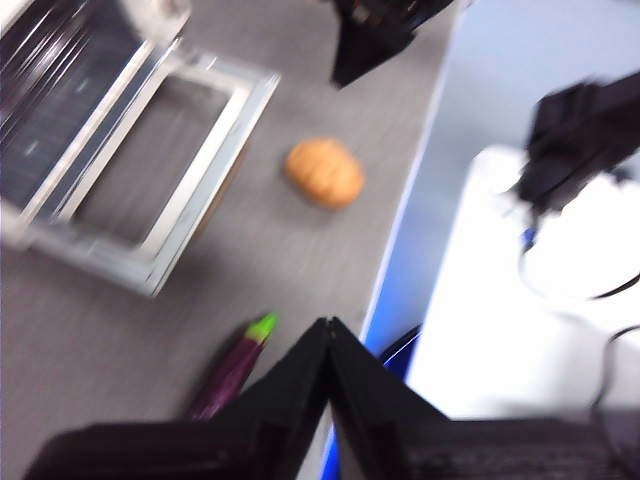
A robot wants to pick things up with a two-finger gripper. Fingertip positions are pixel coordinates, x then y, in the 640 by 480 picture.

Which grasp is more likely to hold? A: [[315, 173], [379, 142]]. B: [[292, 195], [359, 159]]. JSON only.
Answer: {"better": "B", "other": "finger_hits_object"}

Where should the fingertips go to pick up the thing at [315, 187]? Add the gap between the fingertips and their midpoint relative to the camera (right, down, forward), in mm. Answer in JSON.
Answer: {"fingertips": [[299, 201], [351, 153]], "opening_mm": 86, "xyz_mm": [-1, -72, 518]}

